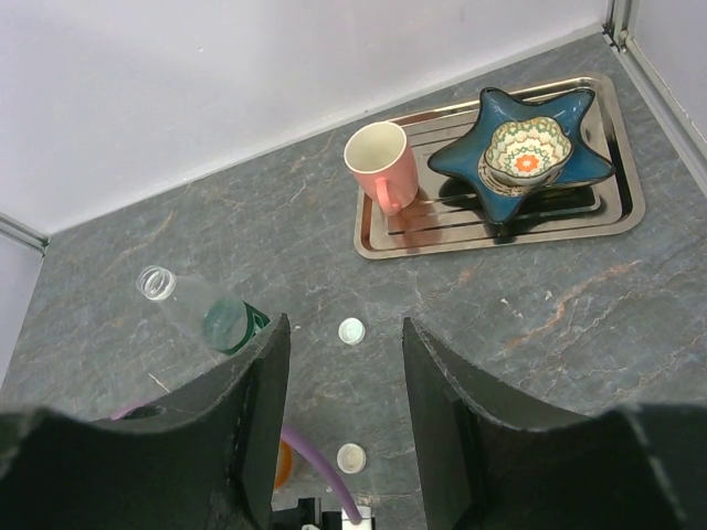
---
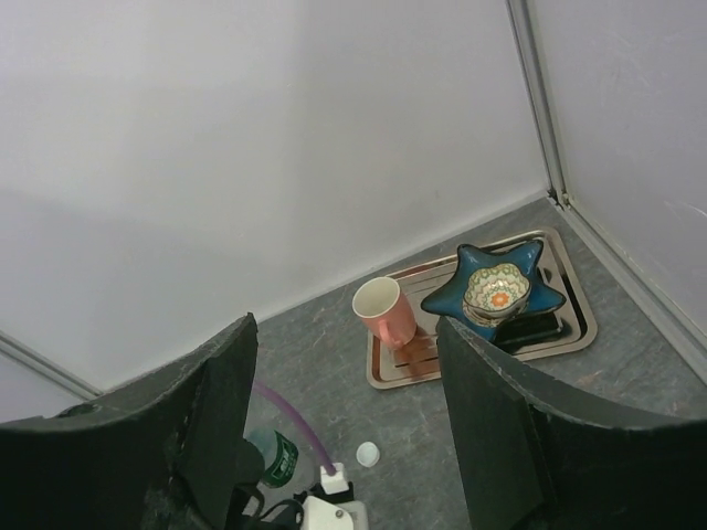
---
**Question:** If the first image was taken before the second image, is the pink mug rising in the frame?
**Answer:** No.

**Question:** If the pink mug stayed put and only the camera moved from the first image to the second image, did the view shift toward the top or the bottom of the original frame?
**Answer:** The top.

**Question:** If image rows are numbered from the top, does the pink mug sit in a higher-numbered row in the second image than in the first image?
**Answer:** Yes.

